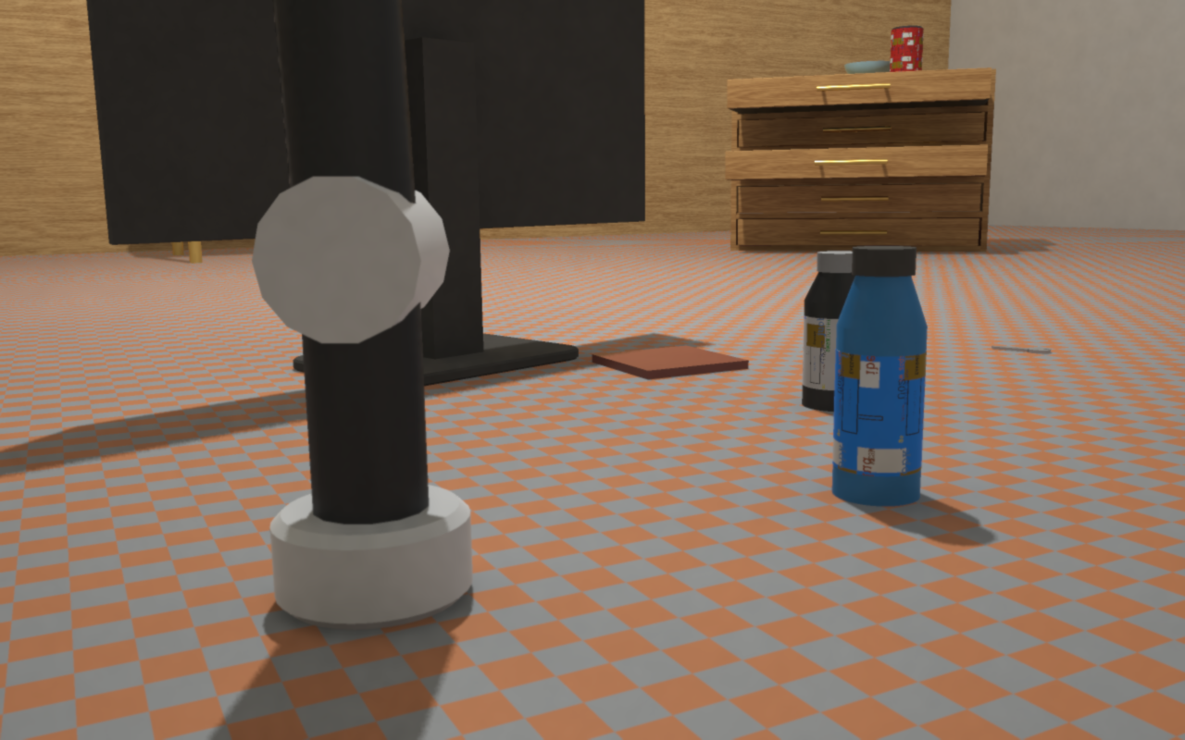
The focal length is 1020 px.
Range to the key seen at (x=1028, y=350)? about 95.0 cm
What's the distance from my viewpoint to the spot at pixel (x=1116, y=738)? about 28.5 cm
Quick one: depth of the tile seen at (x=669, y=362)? about 87.7 cm
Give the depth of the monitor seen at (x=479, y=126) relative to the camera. about 93.2 cm
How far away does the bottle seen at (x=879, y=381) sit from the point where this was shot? about 48.6 cm
